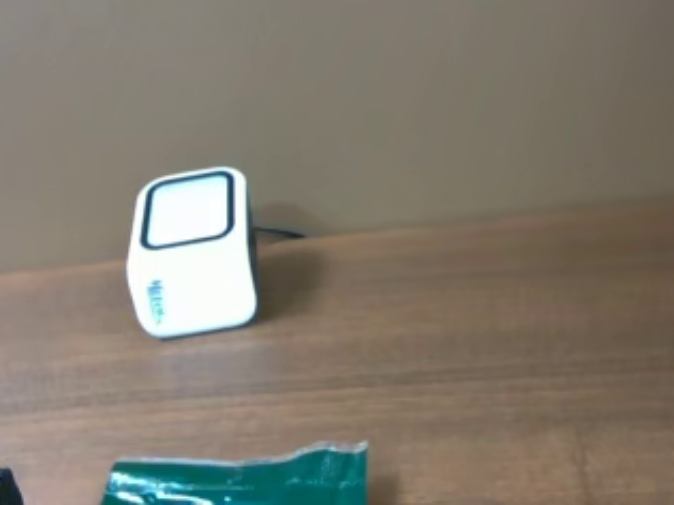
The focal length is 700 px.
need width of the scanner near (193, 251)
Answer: 0.096 m.
